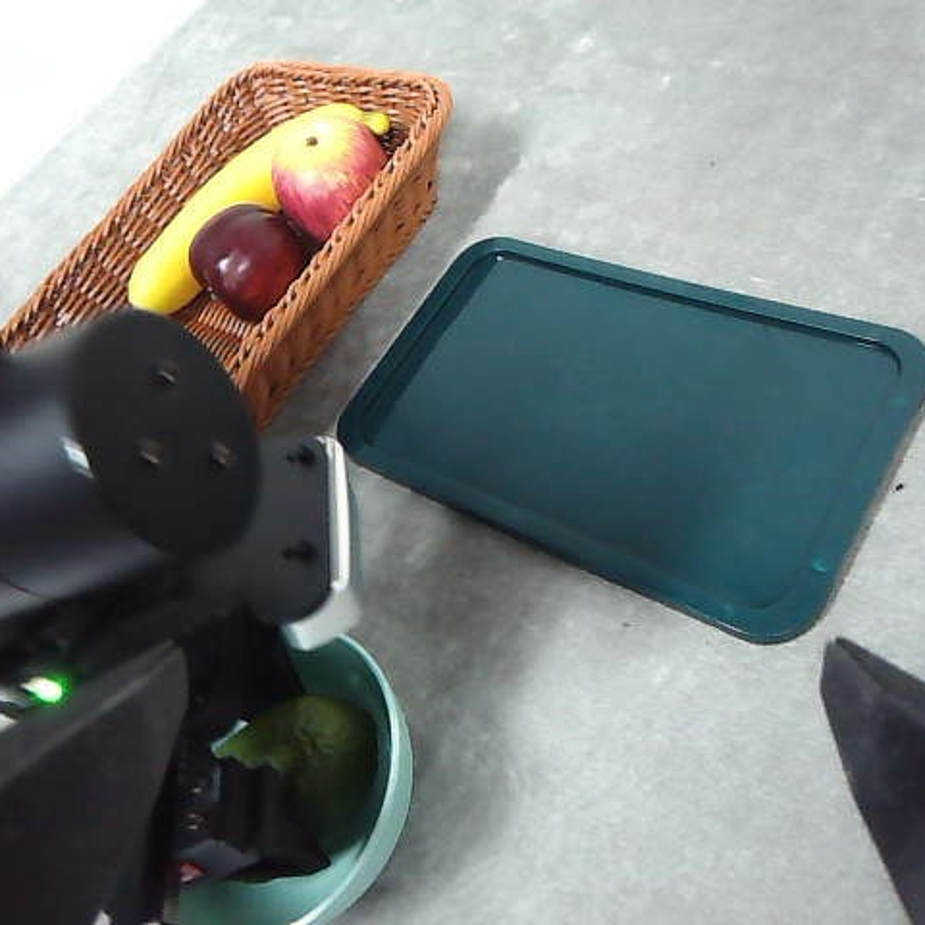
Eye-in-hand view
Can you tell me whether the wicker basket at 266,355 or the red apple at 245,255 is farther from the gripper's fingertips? The red apple.
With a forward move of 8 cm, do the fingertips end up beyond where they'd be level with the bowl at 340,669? No.
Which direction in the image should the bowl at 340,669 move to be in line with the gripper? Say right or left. Right.
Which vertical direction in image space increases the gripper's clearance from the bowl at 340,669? Up.
